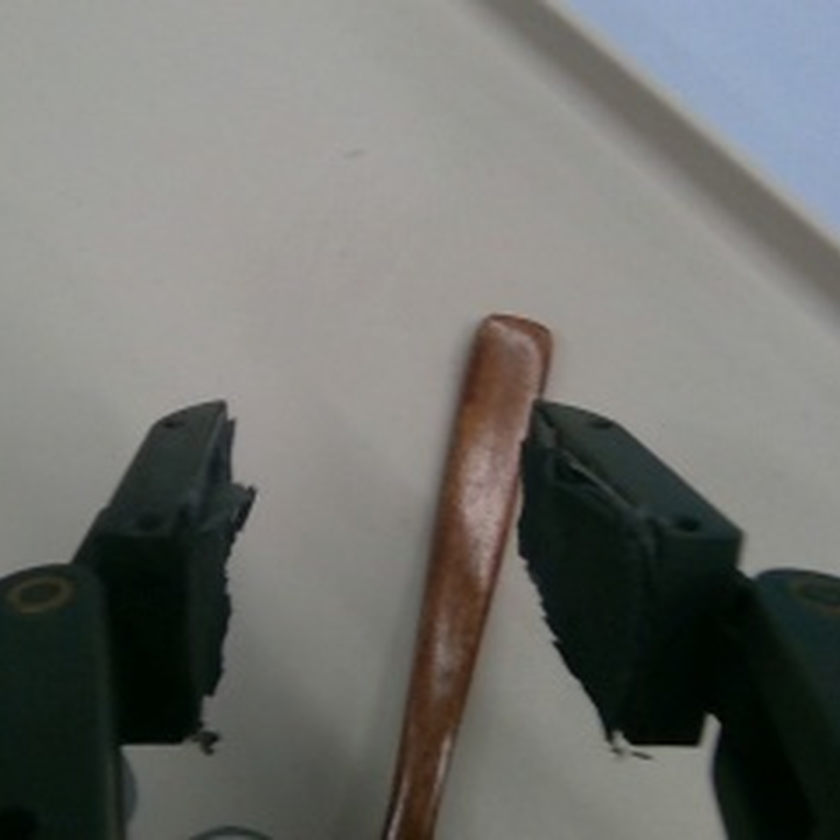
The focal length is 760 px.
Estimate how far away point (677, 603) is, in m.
0.071
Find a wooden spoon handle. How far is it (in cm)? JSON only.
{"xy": [509, 355], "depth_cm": 15.7}
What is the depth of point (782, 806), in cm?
6.2
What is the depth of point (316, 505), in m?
0.158
